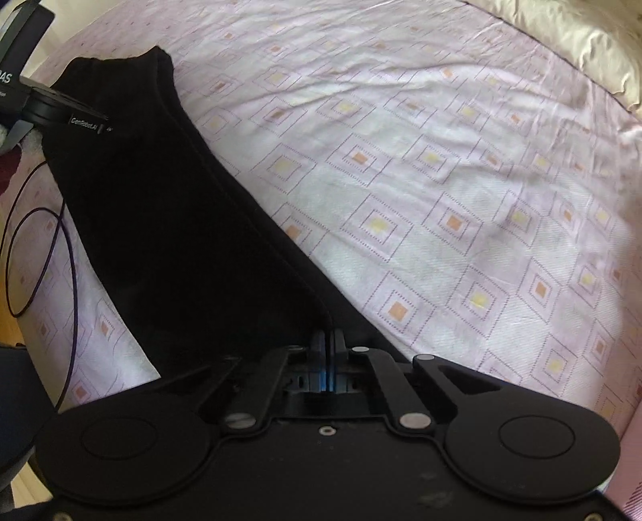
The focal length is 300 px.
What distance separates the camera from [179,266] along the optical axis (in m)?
0.190

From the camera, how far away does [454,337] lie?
7.22 inches

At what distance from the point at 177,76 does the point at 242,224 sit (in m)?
0.243

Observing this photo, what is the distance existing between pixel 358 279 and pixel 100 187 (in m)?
0.245

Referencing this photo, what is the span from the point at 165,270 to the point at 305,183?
123mm

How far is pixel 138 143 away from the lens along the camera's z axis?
0.222 metres

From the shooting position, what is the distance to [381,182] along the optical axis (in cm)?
22.2

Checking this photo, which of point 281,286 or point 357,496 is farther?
point 281,286

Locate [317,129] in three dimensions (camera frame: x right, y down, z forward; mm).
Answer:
(-10, -116, 239)

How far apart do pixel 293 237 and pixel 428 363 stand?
0.474ft

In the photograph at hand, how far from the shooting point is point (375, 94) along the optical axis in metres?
0.251

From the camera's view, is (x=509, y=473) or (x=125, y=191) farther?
(x=125, y=191)

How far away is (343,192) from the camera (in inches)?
8.64

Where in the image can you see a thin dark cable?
[53,243]

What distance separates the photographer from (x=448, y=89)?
256 millimetres

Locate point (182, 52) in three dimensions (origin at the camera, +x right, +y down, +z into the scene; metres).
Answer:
(-0.195, -0.283, 0.290)

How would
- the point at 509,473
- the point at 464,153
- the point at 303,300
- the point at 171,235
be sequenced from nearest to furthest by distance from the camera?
the point at 509,473 < the point at 303,300 < the point at 171,235 < the point at 464,153

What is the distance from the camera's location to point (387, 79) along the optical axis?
0.847 ft
